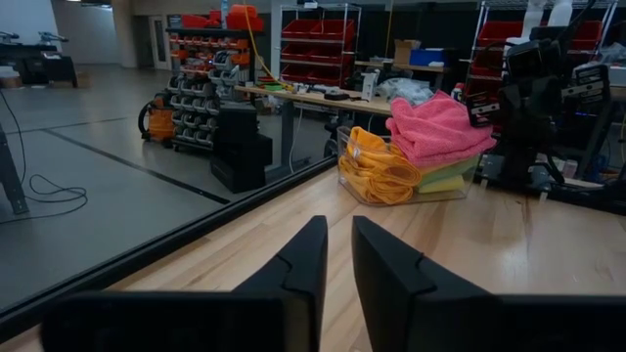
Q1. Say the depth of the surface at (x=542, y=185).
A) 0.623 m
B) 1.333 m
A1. A

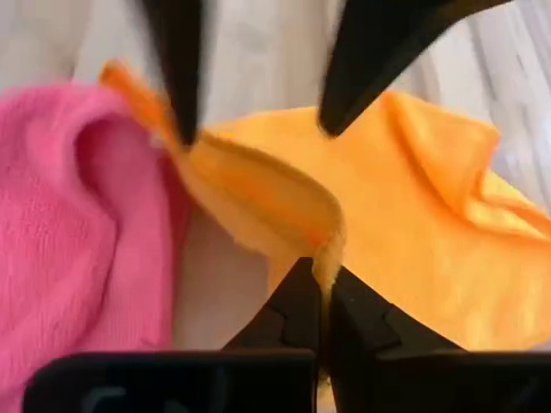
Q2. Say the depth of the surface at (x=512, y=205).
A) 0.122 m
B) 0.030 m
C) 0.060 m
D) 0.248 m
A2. D

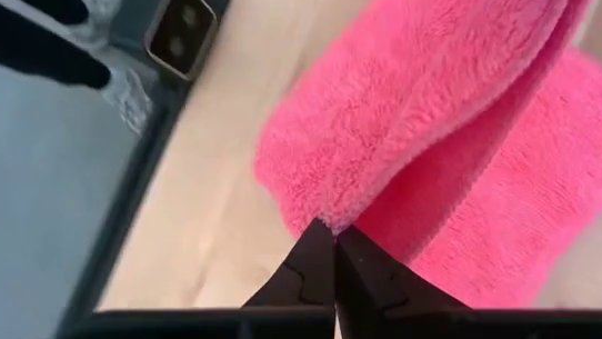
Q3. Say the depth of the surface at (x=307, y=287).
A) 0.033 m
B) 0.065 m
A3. B

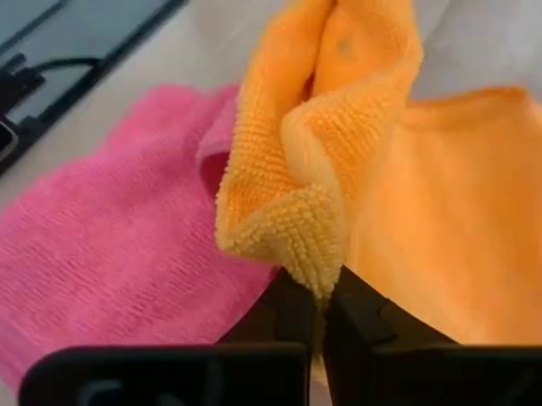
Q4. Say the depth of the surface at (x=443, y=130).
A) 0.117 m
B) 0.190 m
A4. B

